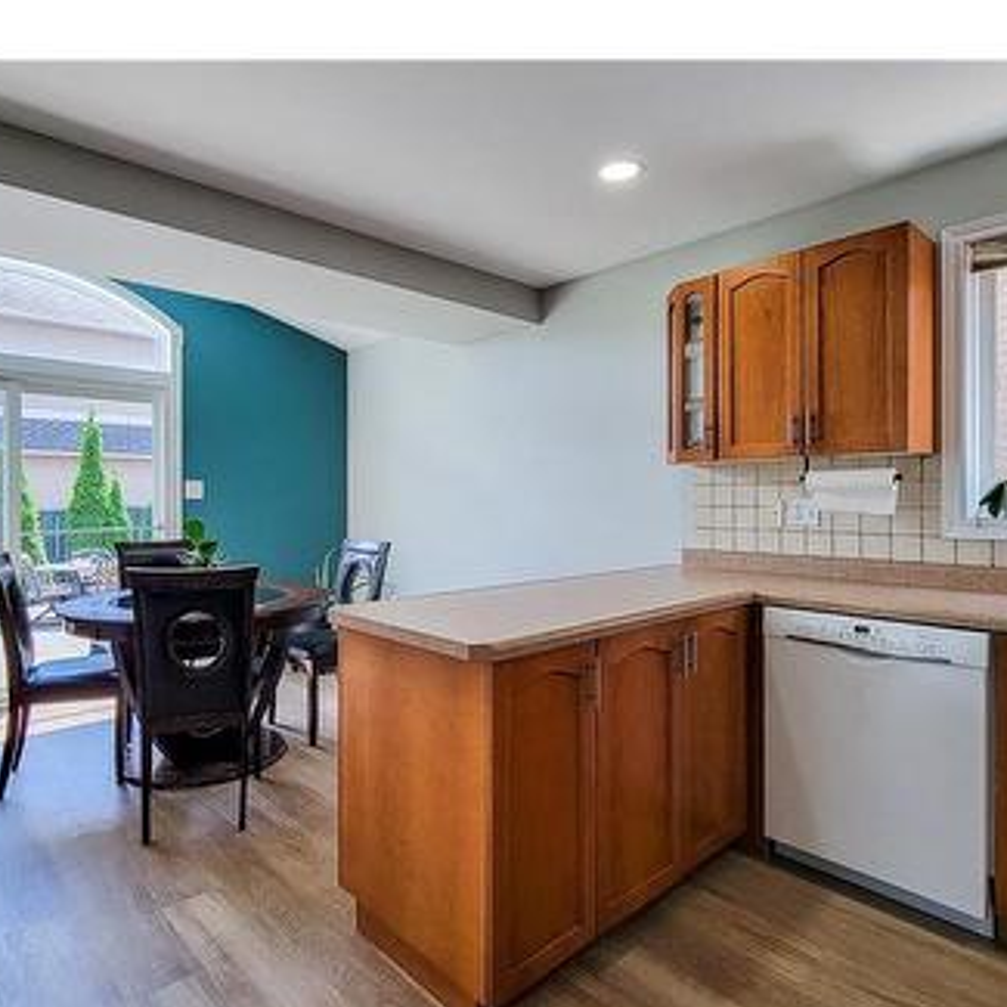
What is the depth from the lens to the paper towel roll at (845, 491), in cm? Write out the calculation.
Edge pixels: (802, 490), (899, 490)
Physical size across the line of sight ≈ 35.4 cm
Apparent size = 899 − 802 = 97 px
Focal length ≈ 730 px
Depth = focal length × physical size / apparent size = 730 × 35.4 / 97 = 266.4 cm
